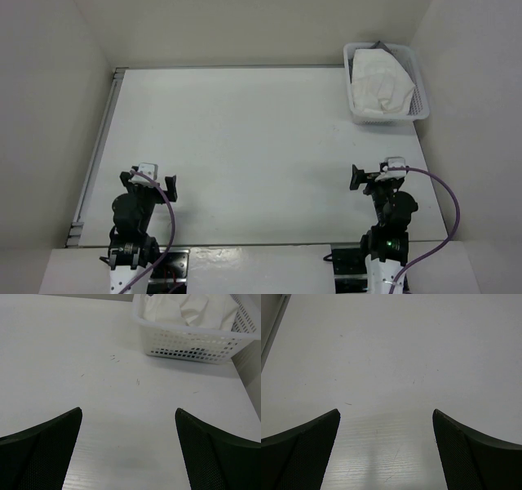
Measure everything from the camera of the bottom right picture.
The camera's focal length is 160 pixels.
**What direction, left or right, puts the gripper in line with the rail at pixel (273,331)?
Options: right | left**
left

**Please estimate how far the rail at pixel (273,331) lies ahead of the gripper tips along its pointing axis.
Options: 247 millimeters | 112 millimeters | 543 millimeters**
247 millimeters

